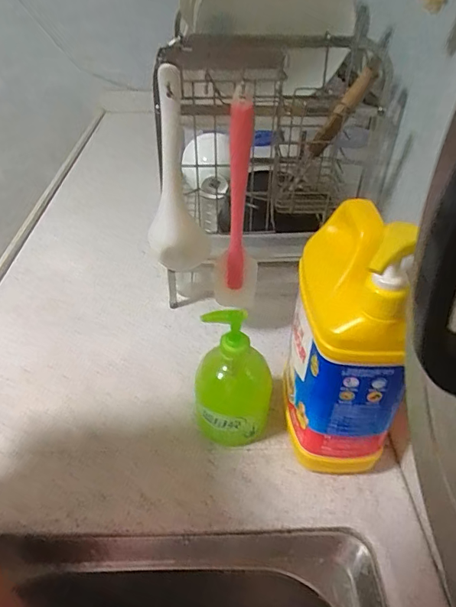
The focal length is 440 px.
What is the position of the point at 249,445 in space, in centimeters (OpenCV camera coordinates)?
(2.4, 15.7, 48.9)

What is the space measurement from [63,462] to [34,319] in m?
0.257

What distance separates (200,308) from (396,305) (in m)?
0.386

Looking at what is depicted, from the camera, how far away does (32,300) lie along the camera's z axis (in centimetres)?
69.1

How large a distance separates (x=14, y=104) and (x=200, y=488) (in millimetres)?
1544

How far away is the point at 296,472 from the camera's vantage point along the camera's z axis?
469mm

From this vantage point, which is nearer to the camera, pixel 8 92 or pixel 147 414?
pixel 147 414

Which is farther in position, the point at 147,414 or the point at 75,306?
the point at 75,306

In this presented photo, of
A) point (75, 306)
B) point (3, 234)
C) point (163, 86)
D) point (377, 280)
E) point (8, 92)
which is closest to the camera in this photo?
point (377, 280)

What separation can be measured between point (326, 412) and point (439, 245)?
1.036 ft

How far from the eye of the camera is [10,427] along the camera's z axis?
50.5cm

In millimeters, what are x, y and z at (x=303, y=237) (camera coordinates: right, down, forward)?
(101, -89, 594)

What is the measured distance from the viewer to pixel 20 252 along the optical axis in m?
0.771

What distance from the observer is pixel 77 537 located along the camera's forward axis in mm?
430

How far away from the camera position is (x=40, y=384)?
0.558 metres

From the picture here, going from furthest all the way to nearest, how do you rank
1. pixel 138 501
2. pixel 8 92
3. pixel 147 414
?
pixel 8 92 → pixel 147 414 → pixel 138 501

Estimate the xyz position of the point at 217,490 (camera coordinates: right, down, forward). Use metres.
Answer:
(-0.011, 0.191, 0.451)

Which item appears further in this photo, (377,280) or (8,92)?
(8,92)

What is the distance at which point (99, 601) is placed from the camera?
0.533m

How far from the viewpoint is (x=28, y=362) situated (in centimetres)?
58.4

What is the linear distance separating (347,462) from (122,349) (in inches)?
12.85

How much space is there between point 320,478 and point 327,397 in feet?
0.399

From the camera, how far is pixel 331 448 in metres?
0.429
